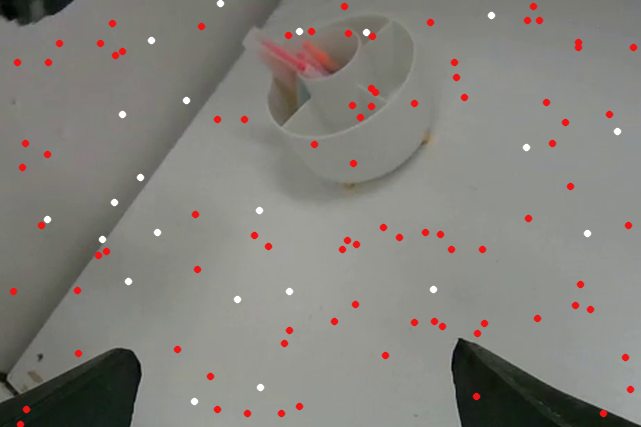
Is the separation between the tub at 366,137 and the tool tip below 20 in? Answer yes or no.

yes

